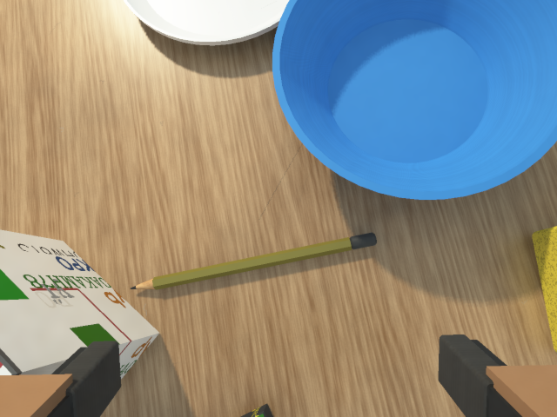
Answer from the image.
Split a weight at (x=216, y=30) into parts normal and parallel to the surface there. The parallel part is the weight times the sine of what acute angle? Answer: ~1 degree.
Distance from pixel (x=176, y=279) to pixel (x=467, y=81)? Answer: ~8 inches.
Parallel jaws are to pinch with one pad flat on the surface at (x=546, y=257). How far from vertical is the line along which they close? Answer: ~90 degrees.
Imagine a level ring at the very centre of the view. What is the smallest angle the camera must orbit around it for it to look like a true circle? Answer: ~13 degrees.
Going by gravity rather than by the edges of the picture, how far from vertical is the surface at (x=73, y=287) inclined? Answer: ~0 degrees.
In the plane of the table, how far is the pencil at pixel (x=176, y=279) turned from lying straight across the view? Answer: ~11 degrees.
